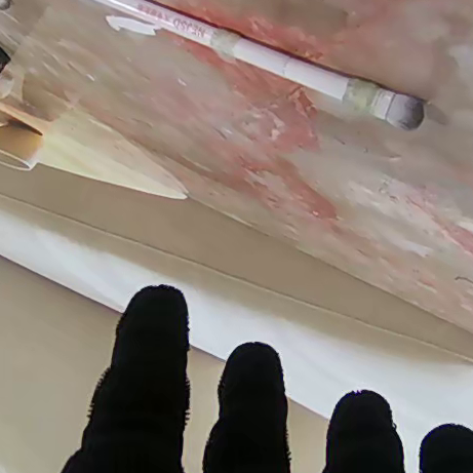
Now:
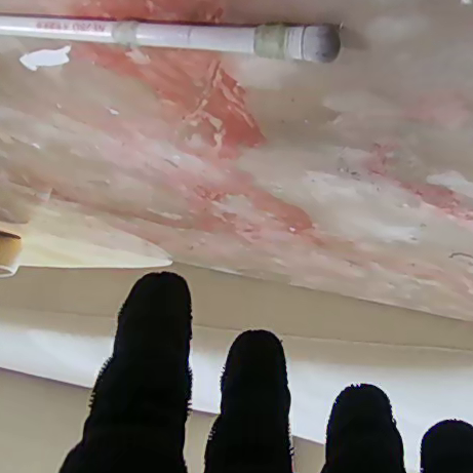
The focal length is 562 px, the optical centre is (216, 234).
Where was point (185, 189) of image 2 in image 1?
[225, 154]
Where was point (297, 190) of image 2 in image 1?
[334, 190]
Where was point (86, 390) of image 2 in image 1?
[85, 299]
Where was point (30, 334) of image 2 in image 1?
[40, 235]
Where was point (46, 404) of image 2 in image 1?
[45, 303]
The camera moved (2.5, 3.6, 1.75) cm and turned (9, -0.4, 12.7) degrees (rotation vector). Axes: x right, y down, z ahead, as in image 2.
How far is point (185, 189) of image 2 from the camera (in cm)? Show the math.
In image 1: (225, 154)
Lens distortion: small
With the camera's turn undone = (225, 154) rotated by (-9, 0.4, -12.7) degrees = (221, 242)
Shift in y = 242 − 189 = 53 px
Pixels from centre = 242 − 234 = 8 px
Depth = (focal length × move down − pixels from centre × move ahead) ÷ shift = (562 × 3.6 − 8 × 1.75) ÷ 53 = (2023.2 − 14) ÷ 53 = 2009.2 ÷ 53 = 37.9 cm
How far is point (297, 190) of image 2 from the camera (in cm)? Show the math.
In image 1: (334, 190)
Lens distortion: small
With the camera's turn undone = (334, 190) rotated by (-9, 0.4, -12.7) degrees = (335, 252)
Shift in y = 252 − 190 = 62 px
Pixels from centre = 252 − 234 = 18 px
Depth = (focal length × move down − pixels from centre × move ahead) ÷ shift = (562 × 3.6 − 18 × 1.75) ÷ 62 = (2023.2 − 31.5) ÷ 62 = 1991.7 ÷ 62 = 32.1 cm
